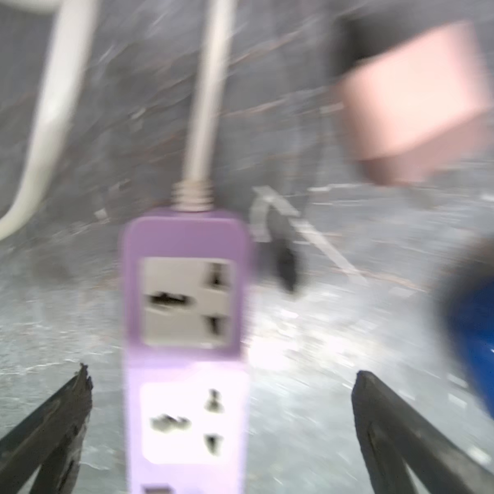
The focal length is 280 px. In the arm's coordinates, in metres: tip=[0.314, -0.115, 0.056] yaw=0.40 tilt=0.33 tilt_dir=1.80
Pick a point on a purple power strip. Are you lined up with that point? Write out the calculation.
Purple power strip: pixel (184, 299)
Going straight down, the gripper lands at: (219, 358)
Offset right in the picture ≈ -0.014 m
Offset up in the picture ≈ 0.024 m
Picture right, in the arm's axes = (cos(yaw), sin(yaw)) = (cos(0.40), sin(0.40)) = (0.921, 0.389)
Picture up, in the arm's axes = (-sin(yaw), cos(yaw)) = (-0.389, 0.921)
Move = offset right · picture right + offset up · picture up = -0.014 · (0.921, 0.389) + 0.024 · (-0.389, 0.921) = (-0.022, 0.017) m
Goal = tip + move = (0.314, -0.115) + (-0.022, 0.017) = (0.292, -0.098) m
Distance to move = √((-0.022)² + 0.017²) = 0.028 m
Lined up (within 0.02 m)? 0.028 ≥ 0.02, so no
